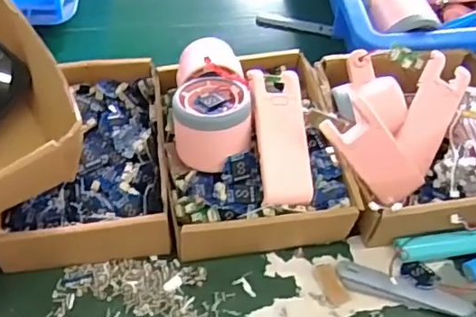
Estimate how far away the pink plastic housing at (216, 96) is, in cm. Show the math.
Opposite edges: (212, 36), (211, 172)
Physical span ≈ 10.9 cm
Span in the image = √((212 - 211)² + (172 - 36)²) = 136 px
Focal length ≈ 580 px
Depth = focal length × physical span / span in the image = 580 × 10.9 / 136 = 46.5 cm
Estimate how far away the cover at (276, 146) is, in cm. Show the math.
Opposite edges: (260, 70), (278, 206)
Physical span ≈ 10.3 cm
Span in the image = √((278 - 260)² + (206 - 70)²) = 137 px
Depth = focal length × physical span / span in the image = 580 × 10.3 / 137 = 43.6 cm
